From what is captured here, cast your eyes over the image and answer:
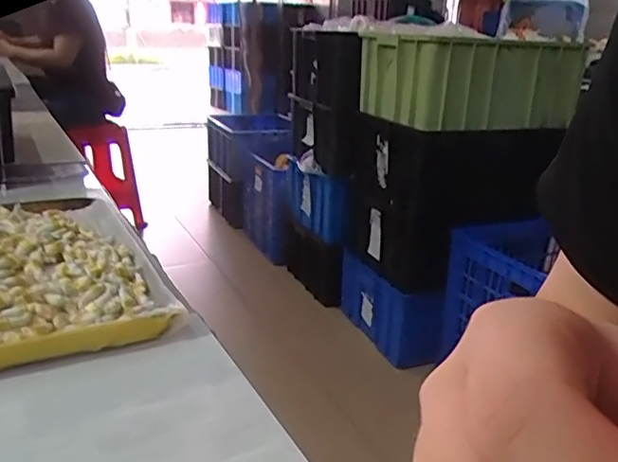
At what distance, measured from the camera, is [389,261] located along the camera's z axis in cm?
166.1

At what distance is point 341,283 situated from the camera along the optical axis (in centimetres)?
203.3

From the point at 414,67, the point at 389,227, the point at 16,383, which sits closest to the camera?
the point at 16,383

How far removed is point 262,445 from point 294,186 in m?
2.01

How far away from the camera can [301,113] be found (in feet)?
6.85

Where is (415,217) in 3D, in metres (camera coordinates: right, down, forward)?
(0.288, -0.037, 1.567)

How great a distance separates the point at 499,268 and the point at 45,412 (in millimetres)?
1326

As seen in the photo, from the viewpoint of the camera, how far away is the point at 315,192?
2012mm

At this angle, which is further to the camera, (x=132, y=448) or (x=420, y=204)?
(x=420, y=204)

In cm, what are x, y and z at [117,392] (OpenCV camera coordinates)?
(-8.6, 7.3, 26.1)

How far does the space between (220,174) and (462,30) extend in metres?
1.67

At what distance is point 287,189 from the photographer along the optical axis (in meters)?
2.24

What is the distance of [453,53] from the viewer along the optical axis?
4.673 ft

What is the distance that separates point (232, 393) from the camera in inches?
10.33

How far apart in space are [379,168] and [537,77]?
482 millimetres

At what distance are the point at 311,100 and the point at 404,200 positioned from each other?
0.66m

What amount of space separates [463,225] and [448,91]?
36.3 cm

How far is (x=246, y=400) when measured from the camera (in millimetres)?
258

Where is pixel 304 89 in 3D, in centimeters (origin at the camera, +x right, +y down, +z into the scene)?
(-1.5, -50.5, 207.1)

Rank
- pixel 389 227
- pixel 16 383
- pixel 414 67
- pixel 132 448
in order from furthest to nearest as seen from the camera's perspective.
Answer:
pixel 389 227 → pixel 414 67 → pixel 16 383 → pixel 132 448

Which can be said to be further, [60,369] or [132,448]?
[60,369]

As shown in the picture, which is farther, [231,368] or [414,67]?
[414,67]

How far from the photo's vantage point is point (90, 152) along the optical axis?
8.124 feet
